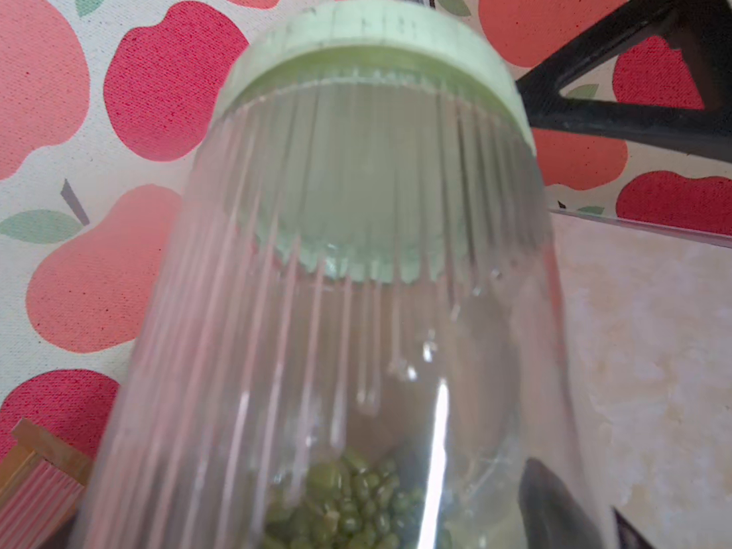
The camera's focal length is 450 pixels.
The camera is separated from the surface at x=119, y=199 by 44.8 cm.
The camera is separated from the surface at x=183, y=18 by 45.1 cm.
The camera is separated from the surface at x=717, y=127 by 13.4 cm.
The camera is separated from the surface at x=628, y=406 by 48.9 cm.
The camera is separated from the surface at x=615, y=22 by 14.7 cm.
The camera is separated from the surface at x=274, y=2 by 52.0 cm.
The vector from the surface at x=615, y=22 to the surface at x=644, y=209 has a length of 62.5 cm.
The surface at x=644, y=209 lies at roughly 67.8 cm from the camera.
